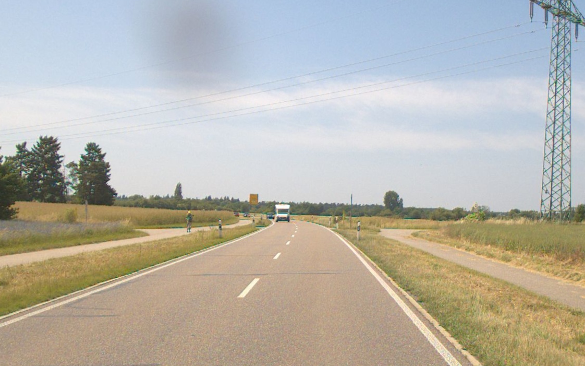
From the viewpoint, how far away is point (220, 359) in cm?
865

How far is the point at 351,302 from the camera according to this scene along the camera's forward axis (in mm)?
14091

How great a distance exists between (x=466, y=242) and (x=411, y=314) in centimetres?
3282

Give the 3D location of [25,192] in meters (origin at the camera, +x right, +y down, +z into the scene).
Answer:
(-23.56, 0.81, 76.10)

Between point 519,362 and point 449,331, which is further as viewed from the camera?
point 449,331

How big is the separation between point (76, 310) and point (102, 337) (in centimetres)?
302

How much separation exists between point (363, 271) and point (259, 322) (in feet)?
31.3

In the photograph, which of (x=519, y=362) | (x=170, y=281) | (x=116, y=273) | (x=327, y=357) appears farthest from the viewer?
(x=116, y=273)

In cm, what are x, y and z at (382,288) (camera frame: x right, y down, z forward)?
(178, 198, 1643)

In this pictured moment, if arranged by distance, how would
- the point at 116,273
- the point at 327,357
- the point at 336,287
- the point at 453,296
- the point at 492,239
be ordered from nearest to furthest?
the point at 327,357, the point at 453,296, the point at 336,287, the point at 116,273, the point at 492,239

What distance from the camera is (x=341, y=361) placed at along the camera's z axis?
859 centimetres

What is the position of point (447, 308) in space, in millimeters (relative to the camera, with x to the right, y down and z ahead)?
(2350, 1821, 12660)

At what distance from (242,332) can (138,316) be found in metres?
2.35

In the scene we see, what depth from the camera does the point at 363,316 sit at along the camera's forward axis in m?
12.3

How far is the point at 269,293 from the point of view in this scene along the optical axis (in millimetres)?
15577

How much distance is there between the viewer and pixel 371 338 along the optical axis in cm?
1007

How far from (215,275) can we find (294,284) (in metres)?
3.20

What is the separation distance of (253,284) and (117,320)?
5.80 meters

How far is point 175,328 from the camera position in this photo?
36.1 ft

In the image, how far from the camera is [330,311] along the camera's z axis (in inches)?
502

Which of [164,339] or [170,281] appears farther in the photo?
[170,281]

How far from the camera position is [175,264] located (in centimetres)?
2401

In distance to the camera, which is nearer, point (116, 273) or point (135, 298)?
point (135, 298)
